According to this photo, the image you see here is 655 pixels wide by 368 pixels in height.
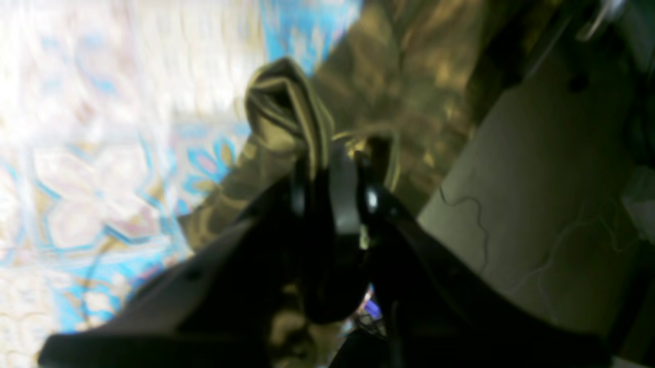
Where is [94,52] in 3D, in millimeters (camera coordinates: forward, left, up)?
(192, 167, 94)

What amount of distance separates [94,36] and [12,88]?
0.06 m

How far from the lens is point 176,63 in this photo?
20.5cm

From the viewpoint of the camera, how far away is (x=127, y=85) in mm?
198

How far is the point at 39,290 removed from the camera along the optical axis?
0.19 metres

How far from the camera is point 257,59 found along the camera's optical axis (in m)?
0.22

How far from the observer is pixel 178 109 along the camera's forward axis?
207 mm

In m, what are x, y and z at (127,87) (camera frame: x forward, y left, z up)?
(0.198, 0.148, 0.071)

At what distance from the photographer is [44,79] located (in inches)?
7.31

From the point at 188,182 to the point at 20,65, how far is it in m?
0.13

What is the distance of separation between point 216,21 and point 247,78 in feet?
0.15

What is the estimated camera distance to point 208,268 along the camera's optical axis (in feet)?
0.21

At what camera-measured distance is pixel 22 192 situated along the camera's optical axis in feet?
0.60

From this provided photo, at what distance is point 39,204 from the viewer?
18.7cm

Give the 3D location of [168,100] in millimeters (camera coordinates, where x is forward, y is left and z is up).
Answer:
(205, 122, 64)

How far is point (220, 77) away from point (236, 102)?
0.02 meters

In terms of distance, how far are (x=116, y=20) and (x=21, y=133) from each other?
0.10 meters

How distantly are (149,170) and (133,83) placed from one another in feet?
0.21
